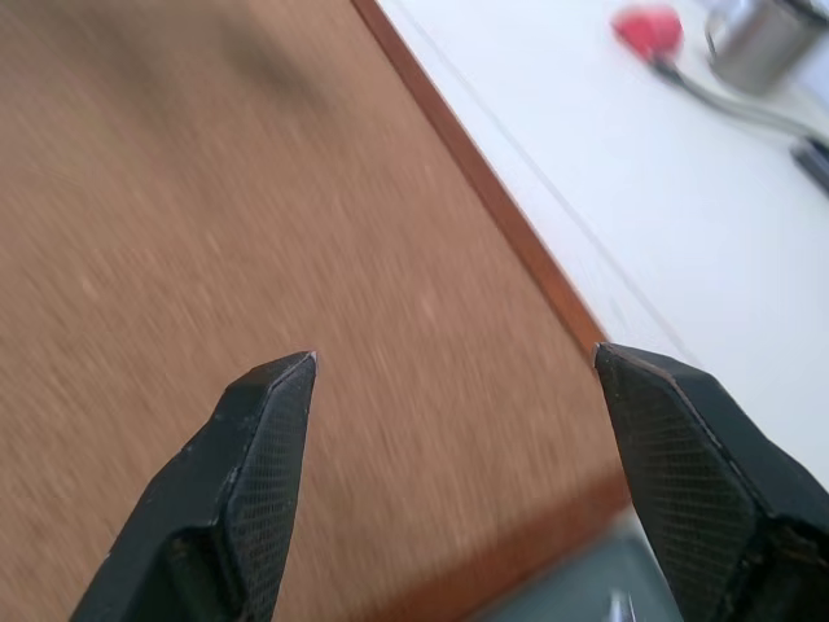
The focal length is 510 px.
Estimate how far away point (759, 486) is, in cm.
5.9
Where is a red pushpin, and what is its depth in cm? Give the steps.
Pixel: (649, 29)
Opposite edges: (617, 34), (681, 34)
Apparent size = 681 − 617 = 64 px
True size ≈ 5.9 cm
Distance from the camera = focal length × true size ÷ apparent size = 510 × 5.9 ÷ 64 = 47.0 cm
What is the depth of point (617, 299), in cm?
29.5
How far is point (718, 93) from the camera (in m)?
0.50
